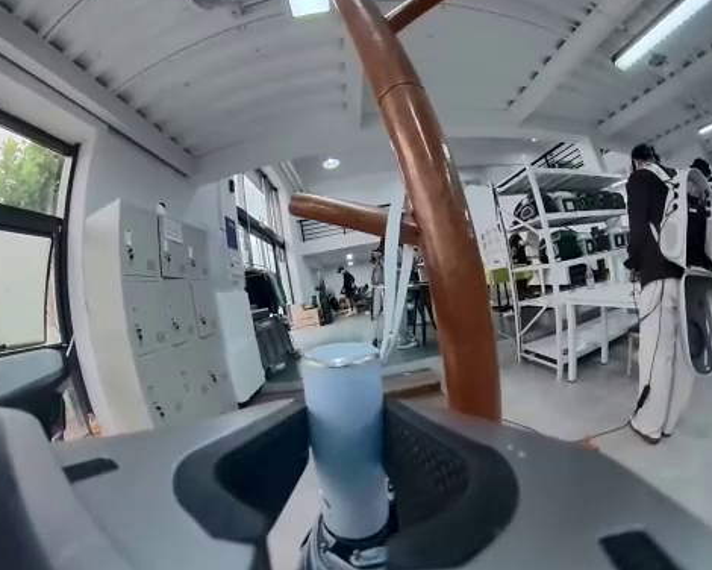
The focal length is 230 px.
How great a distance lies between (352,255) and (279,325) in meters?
3.131

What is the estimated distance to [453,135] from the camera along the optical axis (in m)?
2.238

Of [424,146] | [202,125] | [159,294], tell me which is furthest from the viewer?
[202,125]

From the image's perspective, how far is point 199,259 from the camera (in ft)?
5.339

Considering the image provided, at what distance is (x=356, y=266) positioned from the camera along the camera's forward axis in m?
5.845

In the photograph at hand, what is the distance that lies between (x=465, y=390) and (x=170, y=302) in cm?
171.1

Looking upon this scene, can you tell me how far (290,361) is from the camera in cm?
290.8

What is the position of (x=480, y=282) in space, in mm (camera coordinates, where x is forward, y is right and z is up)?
(110, 64, 1)

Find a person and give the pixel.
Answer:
(658, 287)

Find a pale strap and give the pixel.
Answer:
(390,270)

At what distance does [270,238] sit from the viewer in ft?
16.532

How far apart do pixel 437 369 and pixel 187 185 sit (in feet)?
11.261

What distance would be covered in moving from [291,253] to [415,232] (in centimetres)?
564.5

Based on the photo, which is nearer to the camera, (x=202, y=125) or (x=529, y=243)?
(x=202, y=125)

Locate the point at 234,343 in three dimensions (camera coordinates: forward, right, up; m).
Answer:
(1.910, -1.119, -0.539)

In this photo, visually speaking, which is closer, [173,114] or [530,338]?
[173,114]

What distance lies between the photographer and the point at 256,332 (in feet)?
7.918

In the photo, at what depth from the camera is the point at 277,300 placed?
11.715 feet

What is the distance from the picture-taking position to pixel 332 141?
2.152 metres
